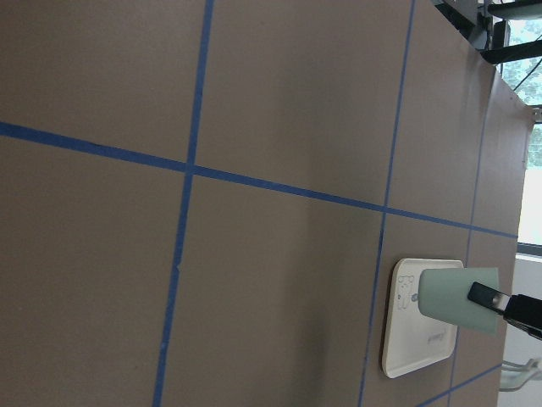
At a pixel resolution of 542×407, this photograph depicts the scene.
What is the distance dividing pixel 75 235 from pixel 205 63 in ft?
0.715

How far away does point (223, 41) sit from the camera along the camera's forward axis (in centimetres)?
43.3

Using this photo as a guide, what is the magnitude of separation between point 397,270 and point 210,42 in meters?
0.531

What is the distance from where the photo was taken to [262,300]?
1.684 ft

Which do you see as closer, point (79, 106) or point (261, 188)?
point (79, 106)

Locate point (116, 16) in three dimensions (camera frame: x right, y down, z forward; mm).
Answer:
(-139, -170, 353)

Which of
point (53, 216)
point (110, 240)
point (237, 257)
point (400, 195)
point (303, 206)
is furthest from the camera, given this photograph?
point (400, 195)

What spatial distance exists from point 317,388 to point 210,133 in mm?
429

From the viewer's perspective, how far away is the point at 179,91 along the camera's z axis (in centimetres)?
40.3

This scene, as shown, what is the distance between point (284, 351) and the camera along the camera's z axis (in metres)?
0.553

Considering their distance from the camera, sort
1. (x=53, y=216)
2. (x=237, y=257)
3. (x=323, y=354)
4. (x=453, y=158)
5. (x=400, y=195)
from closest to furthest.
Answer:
(x=53, y=216) → (x=237, y=257) → (x=323, y=354) → (x=400, y=195) → (x=453, y=158)

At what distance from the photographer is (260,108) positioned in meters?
0.478

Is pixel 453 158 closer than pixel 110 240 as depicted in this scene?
No

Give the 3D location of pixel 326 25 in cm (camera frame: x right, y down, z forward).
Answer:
(7.7, -24.9, 54.6)

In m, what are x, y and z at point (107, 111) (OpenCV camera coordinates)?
(-0.148, -0.085, 0.356)

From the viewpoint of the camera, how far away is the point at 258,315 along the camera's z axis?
0.511m

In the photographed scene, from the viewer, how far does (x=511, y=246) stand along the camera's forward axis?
121.7 cm

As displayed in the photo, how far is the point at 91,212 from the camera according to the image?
35.6 centimetres

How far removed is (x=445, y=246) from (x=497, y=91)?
0.452 meters

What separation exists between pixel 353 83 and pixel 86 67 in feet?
1.283

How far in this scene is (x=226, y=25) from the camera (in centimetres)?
43.4

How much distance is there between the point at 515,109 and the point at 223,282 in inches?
42.13
